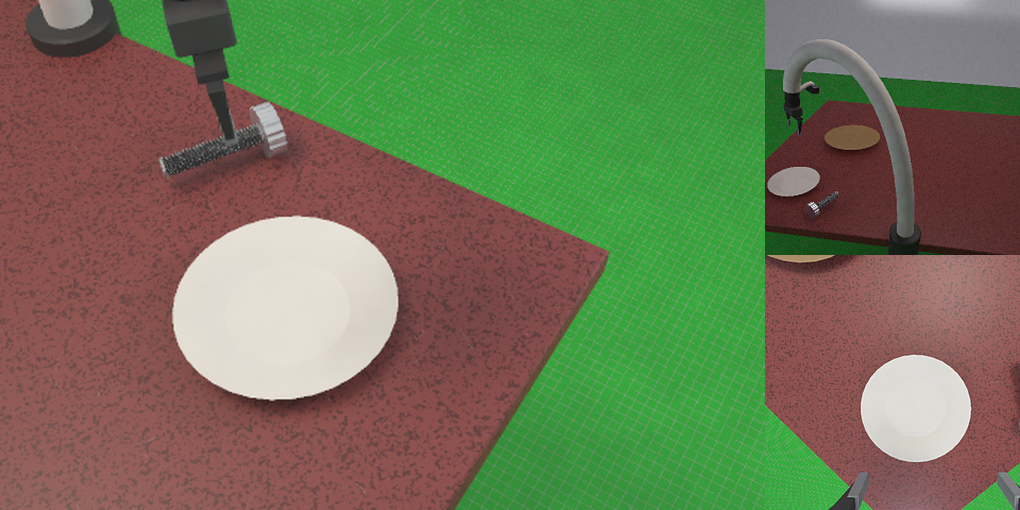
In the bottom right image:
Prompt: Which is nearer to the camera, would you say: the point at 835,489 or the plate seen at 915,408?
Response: plate seen at 915,408

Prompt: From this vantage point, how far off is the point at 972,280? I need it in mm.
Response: 294

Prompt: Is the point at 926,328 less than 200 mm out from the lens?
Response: nope

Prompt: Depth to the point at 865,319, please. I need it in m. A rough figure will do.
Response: 0.33

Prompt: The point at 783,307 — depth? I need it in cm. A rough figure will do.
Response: 34

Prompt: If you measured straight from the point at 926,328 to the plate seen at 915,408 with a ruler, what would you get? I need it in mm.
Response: 131

